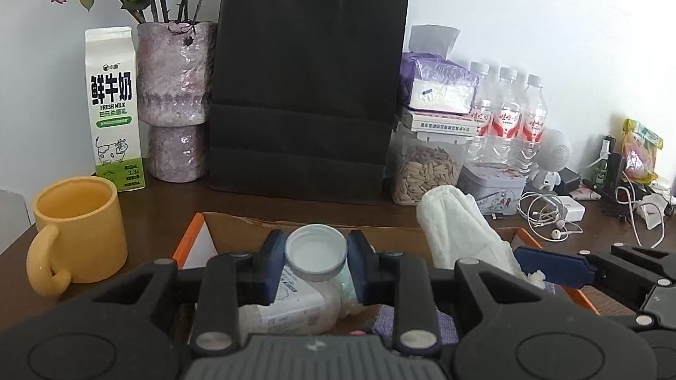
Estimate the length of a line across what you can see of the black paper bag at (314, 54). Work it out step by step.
True size ~ 24.6 cm
Endpoints: (216, 43), (399, 65)
Size in the image = sqrt((399 - 216)**2 + (65 - 43)**2) = 184 px
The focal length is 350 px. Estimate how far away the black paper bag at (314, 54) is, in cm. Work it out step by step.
Distance from the camera = focal length * true size / size in the image = 350 * 24.6 / 184 = 46.8 cm
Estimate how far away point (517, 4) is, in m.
0.519
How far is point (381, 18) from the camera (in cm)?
42.8
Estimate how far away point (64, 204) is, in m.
0.301
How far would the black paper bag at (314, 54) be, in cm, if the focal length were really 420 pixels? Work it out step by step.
Distance from the camera = focal length * true size / size in the image = 420 * 24.6 / 184 = 56.2 cm
